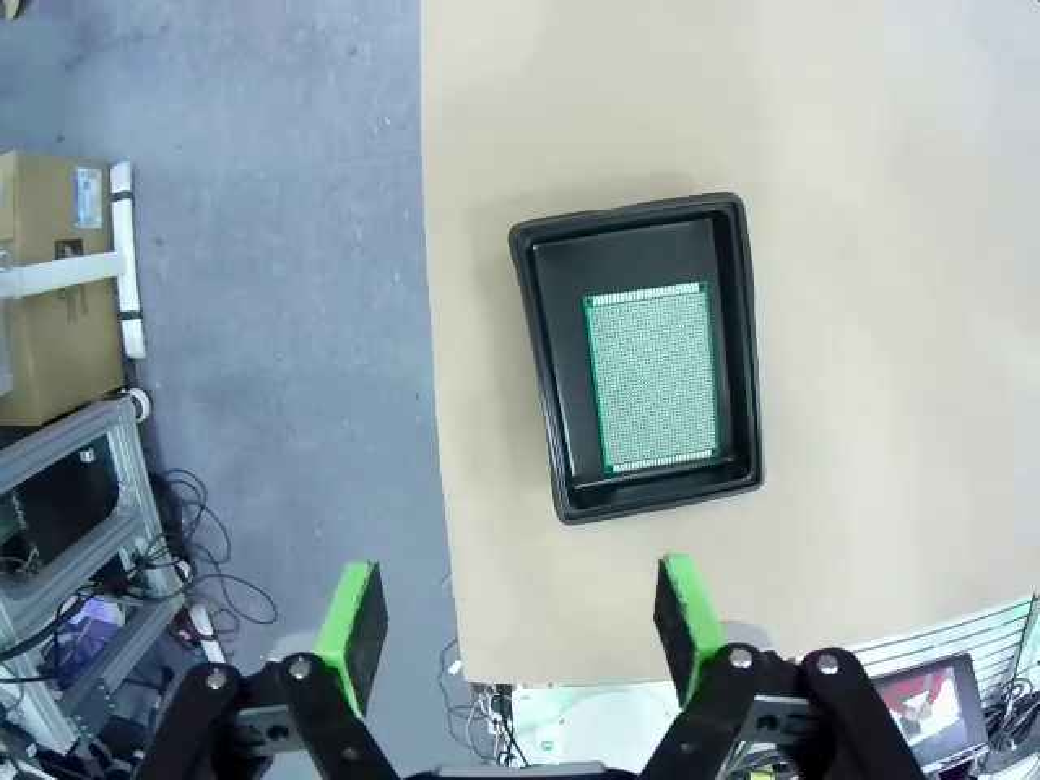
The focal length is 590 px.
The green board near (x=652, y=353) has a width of 0.080 m.
